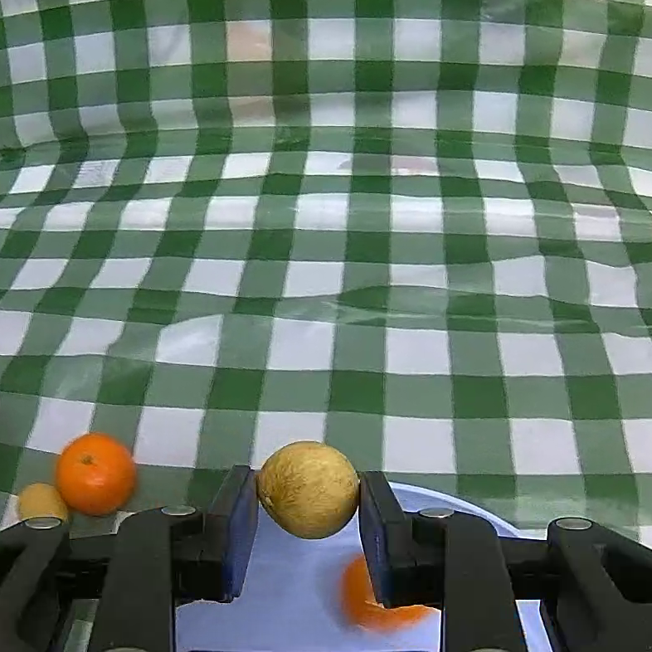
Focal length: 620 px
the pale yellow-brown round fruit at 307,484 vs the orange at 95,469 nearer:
The pale yellow-brown round fruit.
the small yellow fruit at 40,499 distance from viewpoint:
26 cm.
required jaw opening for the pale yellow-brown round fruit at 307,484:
2 cm.
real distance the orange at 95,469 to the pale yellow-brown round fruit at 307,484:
16 cm.
